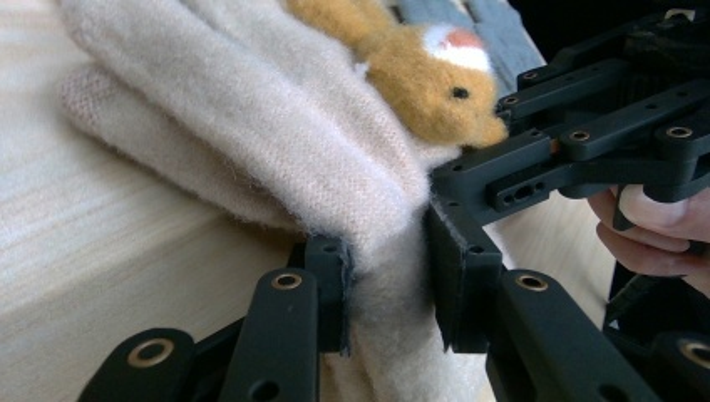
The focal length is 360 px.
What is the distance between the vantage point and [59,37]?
0.107 meters

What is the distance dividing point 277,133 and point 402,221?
3.7 cm

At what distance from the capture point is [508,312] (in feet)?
0.207

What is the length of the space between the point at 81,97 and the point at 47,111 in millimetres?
23

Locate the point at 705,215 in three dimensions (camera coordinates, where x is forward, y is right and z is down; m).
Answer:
(0.117, 0.113, 0.005)

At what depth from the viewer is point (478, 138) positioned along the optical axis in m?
0.099

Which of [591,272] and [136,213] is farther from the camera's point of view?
[591,272]

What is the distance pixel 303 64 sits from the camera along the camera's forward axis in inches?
3.85

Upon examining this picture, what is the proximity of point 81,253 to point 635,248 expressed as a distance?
0.215 m

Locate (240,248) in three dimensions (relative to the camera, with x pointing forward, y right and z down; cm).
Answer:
(11.7, -3.7, 1.5)

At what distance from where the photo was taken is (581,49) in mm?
146

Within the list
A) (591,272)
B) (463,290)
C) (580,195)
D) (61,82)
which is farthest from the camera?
(591,272)

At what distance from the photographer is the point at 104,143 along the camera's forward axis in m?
0.096

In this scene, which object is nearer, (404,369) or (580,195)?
(404,369)

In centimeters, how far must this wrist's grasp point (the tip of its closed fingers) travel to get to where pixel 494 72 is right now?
21.4

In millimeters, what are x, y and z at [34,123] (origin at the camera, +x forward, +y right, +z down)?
(96, -85, -21)

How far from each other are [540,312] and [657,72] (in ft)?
0.400

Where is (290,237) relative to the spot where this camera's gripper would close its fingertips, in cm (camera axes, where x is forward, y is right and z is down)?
(0.2, -3.0, 0.4)

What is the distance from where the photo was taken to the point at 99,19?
0.086 meters

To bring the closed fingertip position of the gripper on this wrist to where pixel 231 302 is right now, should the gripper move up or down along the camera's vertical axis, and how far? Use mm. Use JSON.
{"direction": "down", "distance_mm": 23}

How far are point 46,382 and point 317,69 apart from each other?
97 millimetres

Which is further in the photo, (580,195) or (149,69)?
(580,195)

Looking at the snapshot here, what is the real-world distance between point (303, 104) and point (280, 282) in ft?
0.142

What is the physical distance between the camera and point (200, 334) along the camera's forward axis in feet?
0.333

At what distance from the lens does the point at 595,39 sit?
5.82 inches

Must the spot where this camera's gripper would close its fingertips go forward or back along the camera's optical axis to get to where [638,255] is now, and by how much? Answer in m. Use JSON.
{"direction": "forward", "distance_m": 0.053}

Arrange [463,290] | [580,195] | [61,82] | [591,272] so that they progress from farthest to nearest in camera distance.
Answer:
[591,272] → [580,195] → [61,82] → [463,290]
